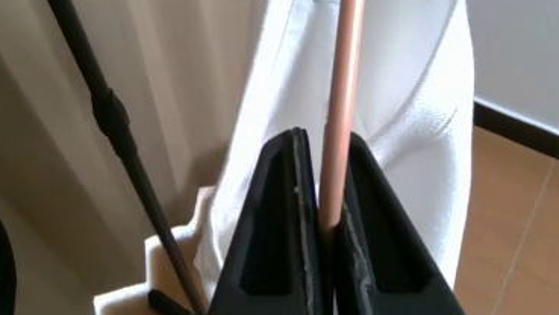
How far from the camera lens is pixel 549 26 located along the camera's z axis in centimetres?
122.9

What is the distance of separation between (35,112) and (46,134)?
4.9 cm

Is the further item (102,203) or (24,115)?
(102,203)

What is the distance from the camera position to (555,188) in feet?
4.737

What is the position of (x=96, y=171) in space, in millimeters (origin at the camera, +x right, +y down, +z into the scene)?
(-355, 28, 938)

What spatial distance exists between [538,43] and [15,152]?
124.7 cm

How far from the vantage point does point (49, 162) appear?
0.832 metres

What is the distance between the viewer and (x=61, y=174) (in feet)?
2.849

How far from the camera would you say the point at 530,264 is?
4.280ft

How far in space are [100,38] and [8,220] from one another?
1.157 ft

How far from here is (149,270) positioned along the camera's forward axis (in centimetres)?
129.7

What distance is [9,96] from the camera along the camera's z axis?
2.339 feet

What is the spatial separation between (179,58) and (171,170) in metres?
0.287

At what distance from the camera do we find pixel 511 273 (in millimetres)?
1290

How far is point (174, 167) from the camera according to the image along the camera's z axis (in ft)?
3.678

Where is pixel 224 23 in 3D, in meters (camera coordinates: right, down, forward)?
(-0.112, -0.277, 1.008)

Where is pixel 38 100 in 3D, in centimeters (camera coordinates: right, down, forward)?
(-37.6, -8.9, 75.4)

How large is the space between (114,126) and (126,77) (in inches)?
13.08

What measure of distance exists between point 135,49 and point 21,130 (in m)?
0.228
